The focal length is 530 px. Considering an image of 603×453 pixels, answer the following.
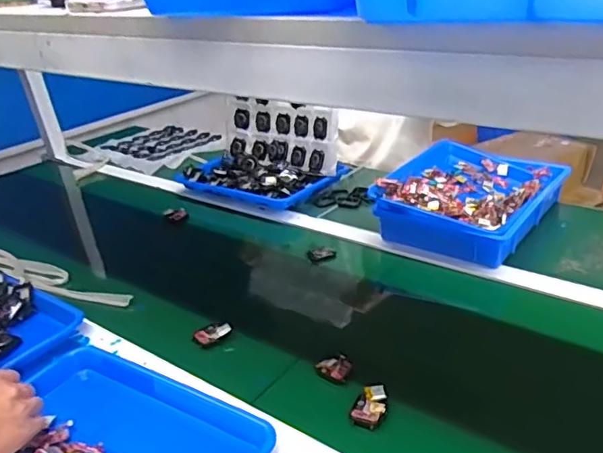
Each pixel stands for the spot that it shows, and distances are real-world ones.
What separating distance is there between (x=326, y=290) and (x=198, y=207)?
1.171 ft

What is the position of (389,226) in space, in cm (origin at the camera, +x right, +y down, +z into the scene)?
(15.2, 0.1, 88.4)

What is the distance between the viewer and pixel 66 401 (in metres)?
0.65

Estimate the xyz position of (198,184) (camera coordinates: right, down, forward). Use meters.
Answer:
(-0.211, -0.086, 1.159)

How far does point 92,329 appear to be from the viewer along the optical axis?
2.453 feet

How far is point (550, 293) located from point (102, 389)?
0.64 metres

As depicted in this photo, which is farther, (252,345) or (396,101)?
(252,345)

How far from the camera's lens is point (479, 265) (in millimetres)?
789

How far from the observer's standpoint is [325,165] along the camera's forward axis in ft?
3.58

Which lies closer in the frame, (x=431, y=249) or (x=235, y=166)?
(x=431, y=249)

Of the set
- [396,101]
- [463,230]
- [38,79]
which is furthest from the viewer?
[38,79]

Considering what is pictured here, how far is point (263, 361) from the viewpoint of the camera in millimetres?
672

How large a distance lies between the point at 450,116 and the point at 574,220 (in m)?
0.72

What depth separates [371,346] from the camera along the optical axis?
125.2cm

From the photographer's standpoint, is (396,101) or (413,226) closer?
(396,101)

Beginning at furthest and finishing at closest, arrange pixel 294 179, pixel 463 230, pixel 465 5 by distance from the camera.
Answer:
pixel 294 179
pixel 463 230
pixel 465 5

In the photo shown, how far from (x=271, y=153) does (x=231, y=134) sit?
0.13m

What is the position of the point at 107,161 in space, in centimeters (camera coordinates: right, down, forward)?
(-47.1, -15.4, 137.7)

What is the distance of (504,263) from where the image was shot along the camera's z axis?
2.674 ft

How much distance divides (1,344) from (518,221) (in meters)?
0.77

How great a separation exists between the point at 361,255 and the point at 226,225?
0.36 meters

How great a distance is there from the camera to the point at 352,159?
4.583ft

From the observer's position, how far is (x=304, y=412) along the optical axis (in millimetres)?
596
